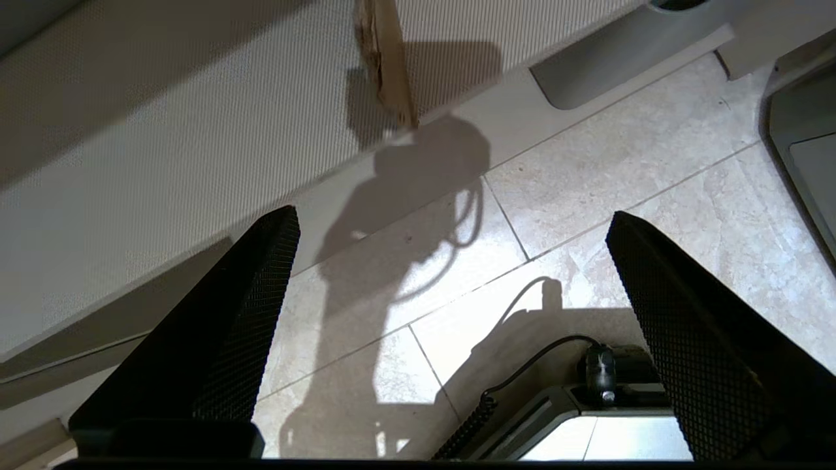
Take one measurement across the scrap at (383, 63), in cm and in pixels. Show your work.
Real size ≈ 1.6 cm
Endpoints: (364, 67), (405, 60)
Size in the image = √((405 − 364)² + (67 − 60)²) = 42 px
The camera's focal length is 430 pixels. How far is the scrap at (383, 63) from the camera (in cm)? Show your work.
Distance = focal length × real size / size in the image = 430 × 1.6 / 42 = 16.4 cm
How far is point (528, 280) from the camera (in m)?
0.584
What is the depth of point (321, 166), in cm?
17.2
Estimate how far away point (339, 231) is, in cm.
55.6
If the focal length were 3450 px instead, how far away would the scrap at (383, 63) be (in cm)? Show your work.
Distance = focal length × real size / size in the image = 3450 × 1.6 / 42 = 131.4 cm
